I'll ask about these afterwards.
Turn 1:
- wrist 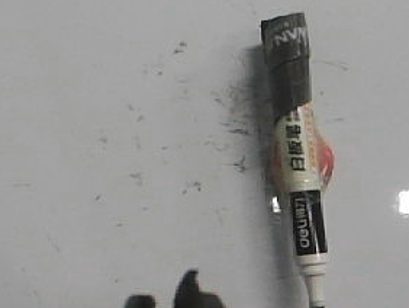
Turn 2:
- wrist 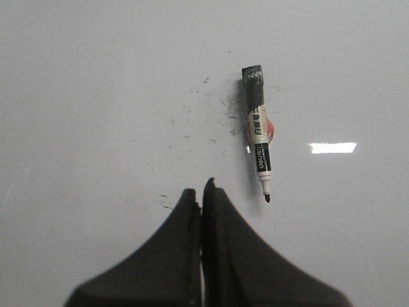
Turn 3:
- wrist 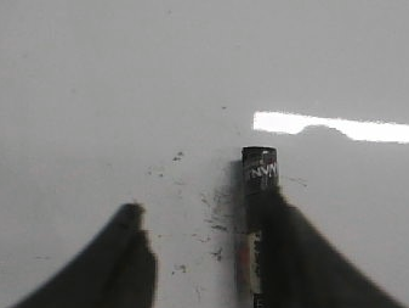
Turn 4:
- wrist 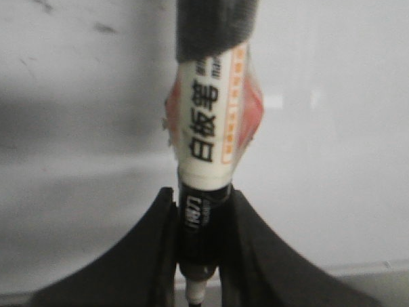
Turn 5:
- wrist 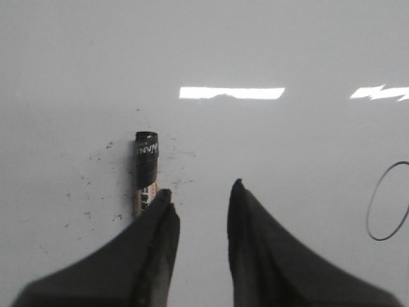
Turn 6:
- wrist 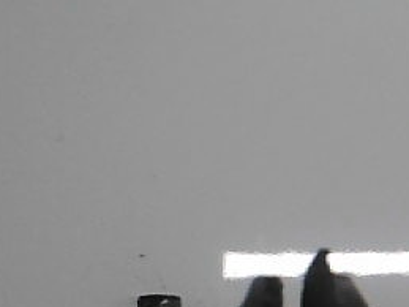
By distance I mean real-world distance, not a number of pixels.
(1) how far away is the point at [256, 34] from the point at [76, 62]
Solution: 9.2 cm
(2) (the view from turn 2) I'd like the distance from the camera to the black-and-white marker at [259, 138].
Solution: 31.4 cm
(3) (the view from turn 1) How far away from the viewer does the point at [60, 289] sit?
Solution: 34.0 cm
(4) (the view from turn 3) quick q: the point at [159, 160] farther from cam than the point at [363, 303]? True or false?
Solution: True
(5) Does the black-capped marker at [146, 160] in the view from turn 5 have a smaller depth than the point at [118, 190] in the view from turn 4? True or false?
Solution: False
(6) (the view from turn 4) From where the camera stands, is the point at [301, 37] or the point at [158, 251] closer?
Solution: The point at [158, 251]
